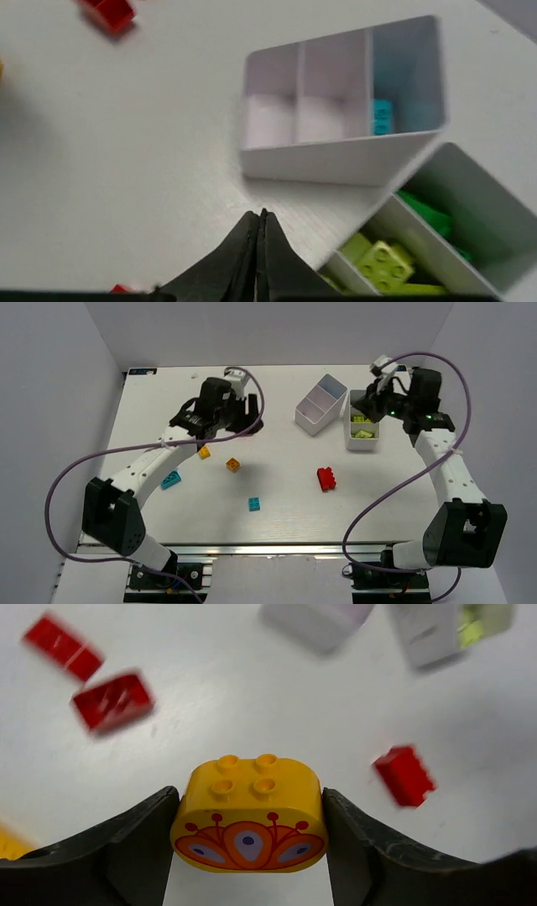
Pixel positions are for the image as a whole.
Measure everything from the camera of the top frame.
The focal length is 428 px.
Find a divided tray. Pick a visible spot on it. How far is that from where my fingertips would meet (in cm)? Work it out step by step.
Where the fingertips would meet: at (259, 222), depth ≈ 14.9 cm
Divided tray: at (299, 163), depth ≈ 35.6 cm
Ahead = object depth − fingertip depth = 35.6 − 14.9 = 20.7 cm
Right of the fingertips ≈ 2.5 cm
Down from the fingertips ≈ -2.6 cm
Straight-line distance = √(ahead² + right² + down²) = √(20.7² + 2.5² + (-2.6)²) = 21.0 cm
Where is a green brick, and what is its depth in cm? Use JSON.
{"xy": [424, 212], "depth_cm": 30.9}
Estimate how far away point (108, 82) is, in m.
0.436
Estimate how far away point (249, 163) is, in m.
0.366
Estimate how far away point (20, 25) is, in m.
0.457
